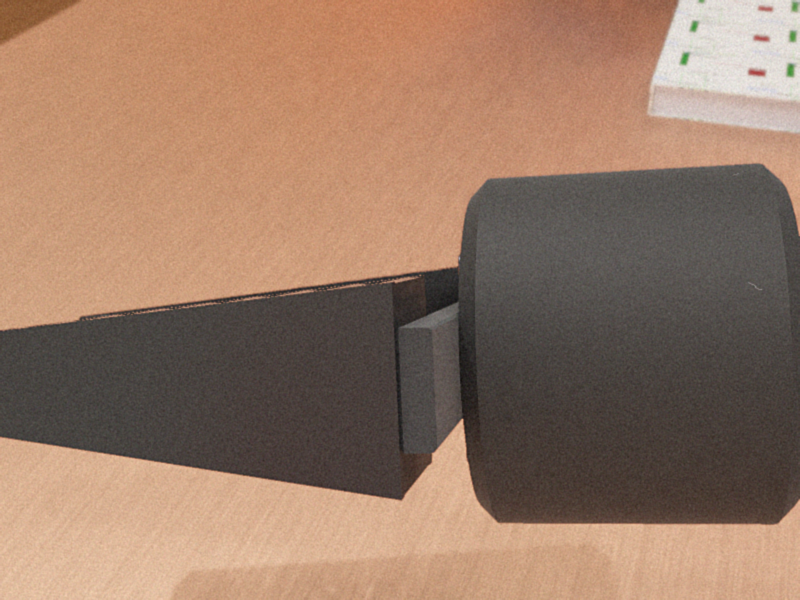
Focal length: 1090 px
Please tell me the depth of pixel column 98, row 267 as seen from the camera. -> Pixel column 98, row 267 sits about 46.8 cm away.
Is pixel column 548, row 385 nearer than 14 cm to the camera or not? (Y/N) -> N.
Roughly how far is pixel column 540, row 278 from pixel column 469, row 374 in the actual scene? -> Straight line: 2.2 cm.
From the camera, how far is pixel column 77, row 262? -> It's 47.1 cm away.
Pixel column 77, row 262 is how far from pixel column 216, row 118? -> My estimate is 15.8 cm.
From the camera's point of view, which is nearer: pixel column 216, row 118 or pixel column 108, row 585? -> Pixel column 108, row 585 is nearer the lens.
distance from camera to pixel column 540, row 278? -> 20.3 cm, roughly.
